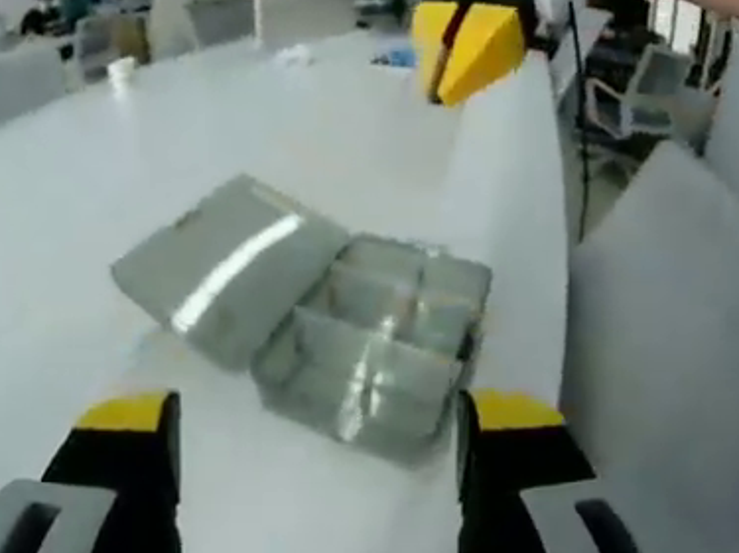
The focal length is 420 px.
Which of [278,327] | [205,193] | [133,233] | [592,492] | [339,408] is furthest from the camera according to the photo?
[205,193]

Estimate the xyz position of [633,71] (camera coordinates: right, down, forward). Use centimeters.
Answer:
(143.0, -97.6, 167.8)

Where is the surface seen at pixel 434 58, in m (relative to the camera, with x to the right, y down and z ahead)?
(0.029, -0.087, 0.153)

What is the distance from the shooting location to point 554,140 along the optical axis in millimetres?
685

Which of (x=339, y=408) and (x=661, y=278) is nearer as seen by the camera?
(x=339, y=408)

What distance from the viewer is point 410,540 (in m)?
0.208

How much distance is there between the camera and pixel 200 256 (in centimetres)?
29.2

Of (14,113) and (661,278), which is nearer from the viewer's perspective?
(661,278)

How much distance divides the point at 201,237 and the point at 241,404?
0.430 feet

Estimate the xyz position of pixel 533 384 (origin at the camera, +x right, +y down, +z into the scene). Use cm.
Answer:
(12.6, 8.5, 29.8)

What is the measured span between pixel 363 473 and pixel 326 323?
100 millimetres

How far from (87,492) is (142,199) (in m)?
0.488

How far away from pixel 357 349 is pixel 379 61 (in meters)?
1.071

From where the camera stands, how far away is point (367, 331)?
0.849 feet

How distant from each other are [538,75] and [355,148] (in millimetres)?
897

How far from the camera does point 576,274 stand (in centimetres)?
39.9

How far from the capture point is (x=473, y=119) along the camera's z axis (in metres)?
0.740

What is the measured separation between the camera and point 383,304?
293mm

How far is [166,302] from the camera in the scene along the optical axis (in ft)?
0.847

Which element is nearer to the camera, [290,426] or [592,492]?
[592,492]

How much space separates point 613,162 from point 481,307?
269.5 centimetres

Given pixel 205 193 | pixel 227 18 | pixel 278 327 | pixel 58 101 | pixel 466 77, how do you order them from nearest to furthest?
pixel 466 77, pixel 278 327, pixel 205 193, pixel 58 101, pixel 227 18

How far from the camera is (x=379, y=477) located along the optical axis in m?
0.239
